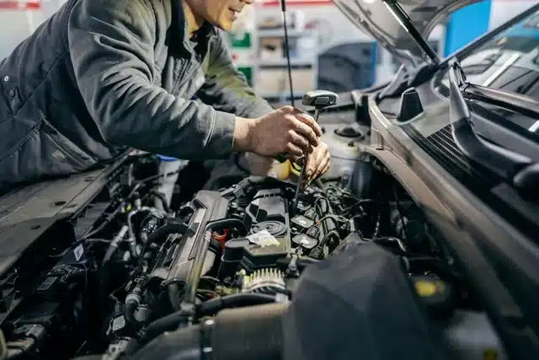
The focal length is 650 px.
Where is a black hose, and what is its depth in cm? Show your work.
Position in the image: (202, 255)
Endpoints: (185, 302), (226, 218)
Size in the image = √((226 - 185)² + (302 - 218)²) = 93 px
True size ≈ 18.8 cm
Distance = focal length · true size / size in the image = 650 · 18.8 / 93 = 131.4 cm
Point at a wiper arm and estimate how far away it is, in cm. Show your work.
Position in the image: (471, 138)
Endpoints: (449, 63), (510, 182)
Size in the image = √((510 - 449)² + (182 - 63)²) = 134 px
True size ≈ 27.8 cm
Distance = focal length · true size / size in the image = 650 · 27.8 / 134 = 134.9 cm
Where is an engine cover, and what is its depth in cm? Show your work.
Position in the image: (191, 239)
Endpoints: (166, 282), (219, 192)
Size in the image = √((219 - 166)² + (282 - 192)²) = 104 px
True size ≈ 24.1 cm
Distance = focal length · true size / size in the image = 650 · 24.1 / 104 = 150.6 cm
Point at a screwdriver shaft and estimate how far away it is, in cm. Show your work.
Position in the image: (302, 170)
Endpoints: (293, 212), (317, 109)
Size in the image = √((317 - 293)² + (212 - 109)²) = 106 px
True size ≈ 26.9 cm
Distance = focal length · true size / size in the image = 650 · 26.9 / 106 = 165.0 cm
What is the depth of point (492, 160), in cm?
127.3
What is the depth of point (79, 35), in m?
1.61
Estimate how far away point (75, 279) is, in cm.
161.9
